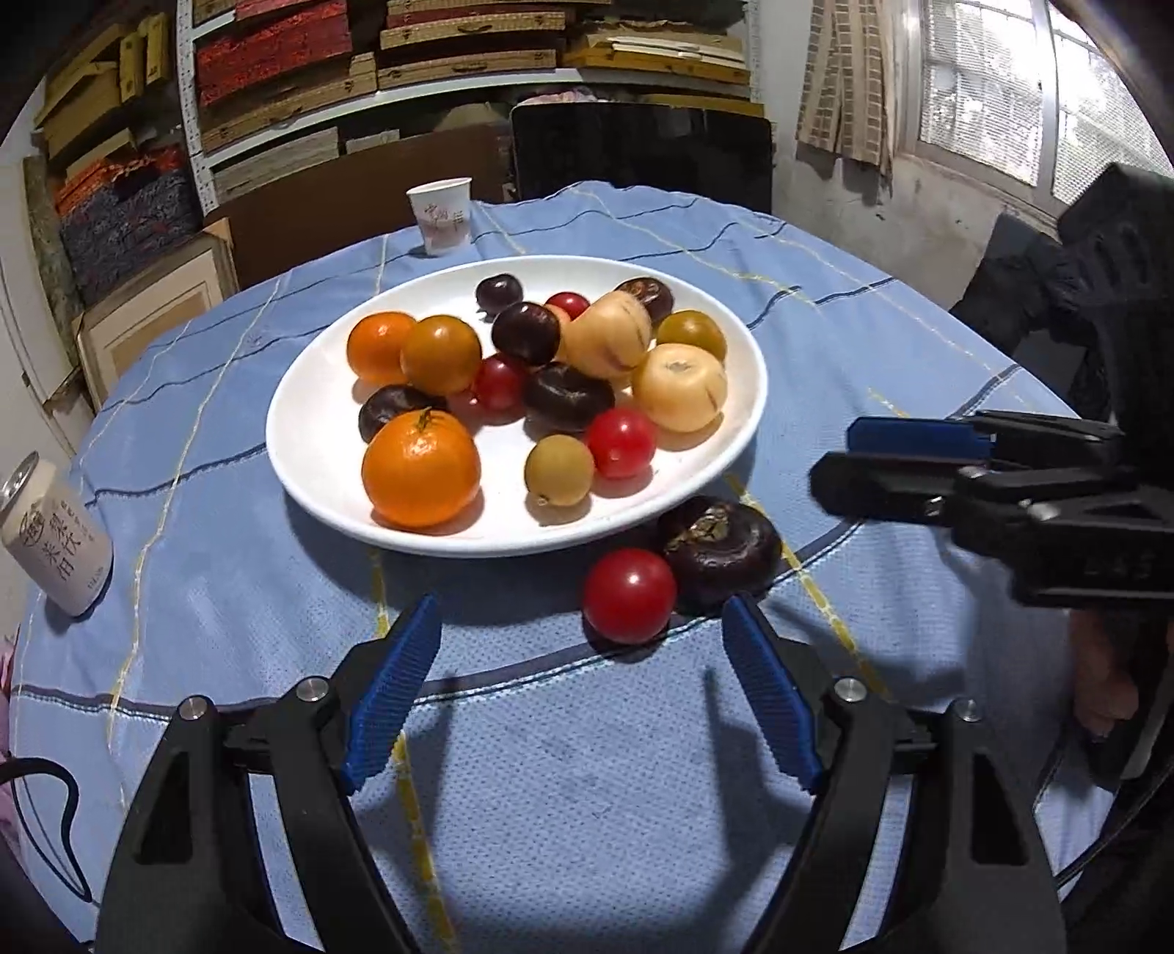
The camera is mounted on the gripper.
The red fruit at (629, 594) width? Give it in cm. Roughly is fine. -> about 3 centimeters
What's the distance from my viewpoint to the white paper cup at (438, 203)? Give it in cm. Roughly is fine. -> about 40 centimeters
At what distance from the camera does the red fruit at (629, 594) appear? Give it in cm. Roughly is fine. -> about 13 centimeters
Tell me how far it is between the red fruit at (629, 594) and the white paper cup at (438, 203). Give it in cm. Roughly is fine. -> about 46 centimeters
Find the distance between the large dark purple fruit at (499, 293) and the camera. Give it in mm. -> about 278 millimeters
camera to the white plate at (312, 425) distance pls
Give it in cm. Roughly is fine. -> about 20 centimeters
